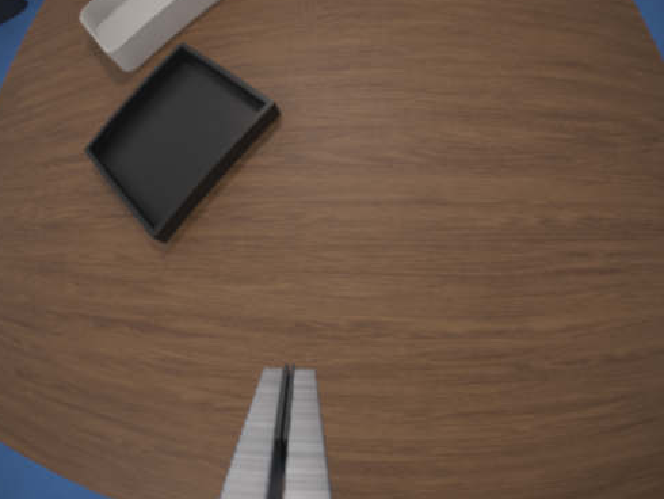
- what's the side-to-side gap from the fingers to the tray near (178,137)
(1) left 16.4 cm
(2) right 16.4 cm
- 1
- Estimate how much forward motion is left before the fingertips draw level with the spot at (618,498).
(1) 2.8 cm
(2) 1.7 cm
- 1
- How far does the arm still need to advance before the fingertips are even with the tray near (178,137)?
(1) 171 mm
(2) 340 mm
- 2
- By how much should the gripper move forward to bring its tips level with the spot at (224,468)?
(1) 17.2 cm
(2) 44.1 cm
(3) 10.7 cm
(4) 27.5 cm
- 3
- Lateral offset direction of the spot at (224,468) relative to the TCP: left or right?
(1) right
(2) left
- 2
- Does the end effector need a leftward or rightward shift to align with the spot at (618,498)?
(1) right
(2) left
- 1
